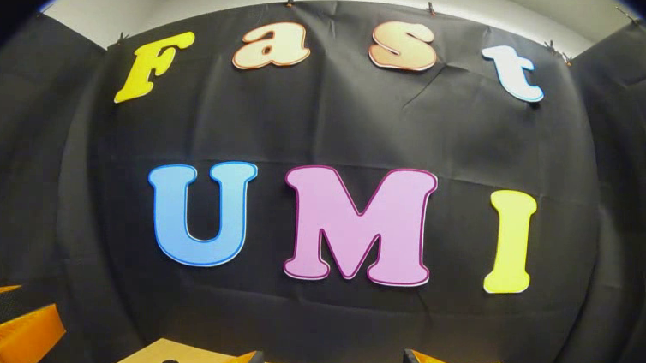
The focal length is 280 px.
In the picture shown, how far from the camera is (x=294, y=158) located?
29.4cm

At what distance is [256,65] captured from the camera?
32.9 centimetres

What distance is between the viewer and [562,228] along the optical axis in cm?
25.9

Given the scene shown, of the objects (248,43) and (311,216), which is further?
(248,43)

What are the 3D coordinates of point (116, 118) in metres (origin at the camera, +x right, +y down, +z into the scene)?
(-0.304, -0.129, 0.317)

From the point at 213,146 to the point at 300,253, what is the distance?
0.171m

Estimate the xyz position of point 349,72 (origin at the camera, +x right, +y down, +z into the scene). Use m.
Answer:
(0.030, -0.157, 0.318)

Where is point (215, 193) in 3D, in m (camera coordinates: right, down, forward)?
(-0.120, 0.012, 0.291)

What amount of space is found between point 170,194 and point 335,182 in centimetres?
19.5

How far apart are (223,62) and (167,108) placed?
0.332ft

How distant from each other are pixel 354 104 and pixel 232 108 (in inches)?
5.62

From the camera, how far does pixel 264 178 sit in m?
0.291

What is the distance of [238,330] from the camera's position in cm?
26.8

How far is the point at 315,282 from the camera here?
0.878 ft

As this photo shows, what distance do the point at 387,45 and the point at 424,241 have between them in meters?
0.298

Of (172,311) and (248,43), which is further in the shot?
(248,43)

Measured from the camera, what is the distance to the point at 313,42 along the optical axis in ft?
1.110

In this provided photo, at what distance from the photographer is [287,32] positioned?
349 mm

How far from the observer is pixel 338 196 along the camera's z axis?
0.921 ft

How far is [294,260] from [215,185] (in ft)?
0.426
